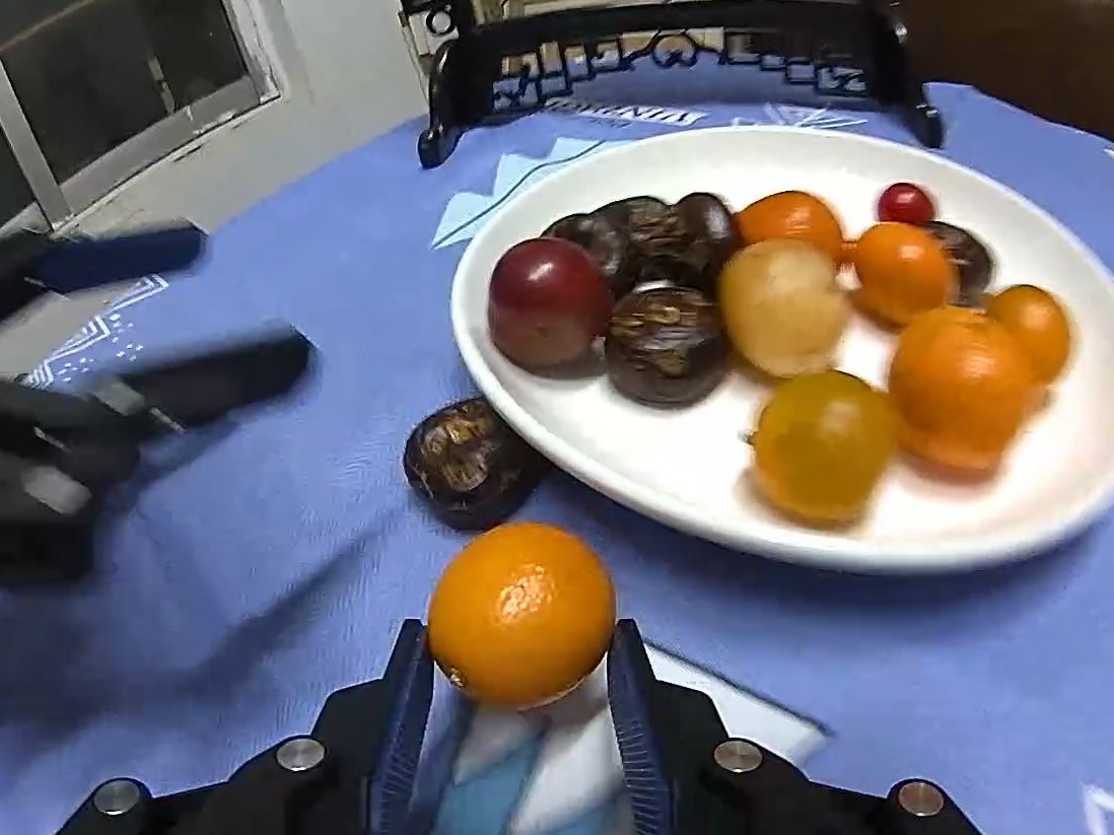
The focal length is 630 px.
How far is the white plate from me, looking through this camera? Reply in plain English.
Answer: 10.1 cm or so.
How far is the orange from me, looking through this camera? Reply in plain English.
Answer: 10.7 cm or so.
How far is the blue worktop from me, looking through this camera? Reply in plain English.
Answer: 11.2 cm or so.
What's the grasp width for the orange? Reply in plain English.
Answer: Best guess: 3.6 cm.
